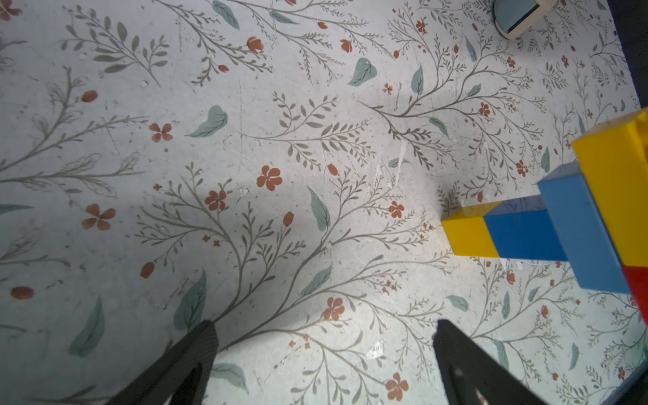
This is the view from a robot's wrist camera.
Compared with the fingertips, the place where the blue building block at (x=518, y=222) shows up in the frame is higher.
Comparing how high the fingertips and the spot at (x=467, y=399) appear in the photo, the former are higher.
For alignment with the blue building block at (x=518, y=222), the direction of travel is right.
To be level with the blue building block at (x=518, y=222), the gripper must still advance 0.065 m.
